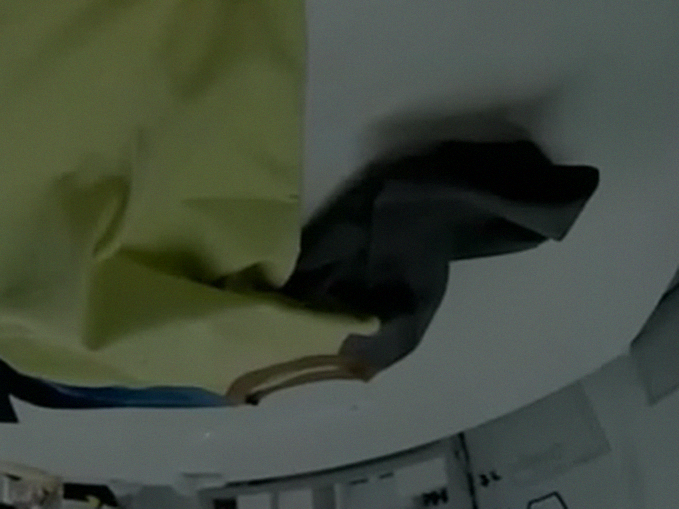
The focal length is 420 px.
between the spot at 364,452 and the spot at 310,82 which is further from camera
The spot at 364,452

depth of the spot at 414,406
58.9 centimeters

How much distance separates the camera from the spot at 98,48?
10.8 centimeters

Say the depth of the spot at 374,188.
18.9 centimeters

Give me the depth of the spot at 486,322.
37.4 centimeters

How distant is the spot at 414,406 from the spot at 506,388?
19.5 centimeters

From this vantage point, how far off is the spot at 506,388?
67.0 centimeters

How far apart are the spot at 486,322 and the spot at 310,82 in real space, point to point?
30.0 centimeters

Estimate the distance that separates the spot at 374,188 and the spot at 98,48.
12.7 centimeters

